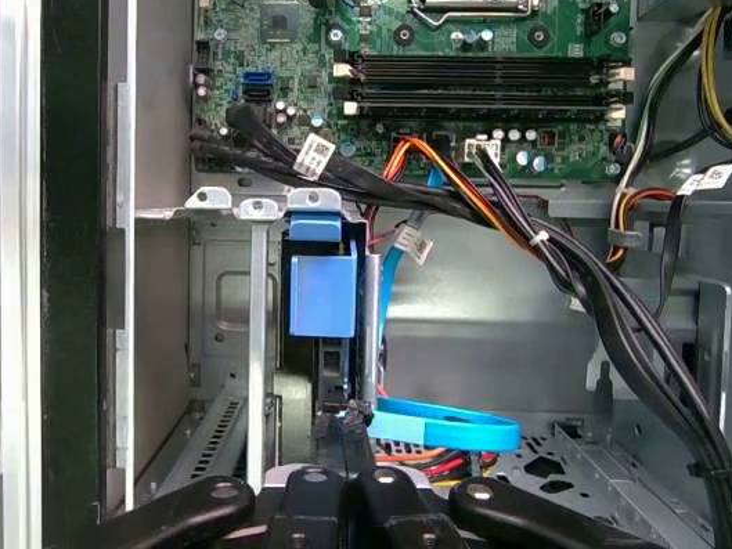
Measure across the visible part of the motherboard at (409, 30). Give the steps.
True size ≈ 24.4 cm
Opposite edges: (196, 29), (630, 33)
Size in pixels = √((630 - 196)² + (33 - 29)²) = 434 px
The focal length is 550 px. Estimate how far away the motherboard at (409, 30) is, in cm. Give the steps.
Distance = focal length × true size / size in pixels = 550 × 24.4 / 434 = 30.9 cm
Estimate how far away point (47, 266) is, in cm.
16.3
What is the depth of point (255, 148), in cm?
27.2
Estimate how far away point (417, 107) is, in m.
0.29
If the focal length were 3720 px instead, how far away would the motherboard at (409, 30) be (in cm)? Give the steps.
Distance = focal length × true size / size in pixels = 3720 × 24.4 / 434 = 209.1 cm
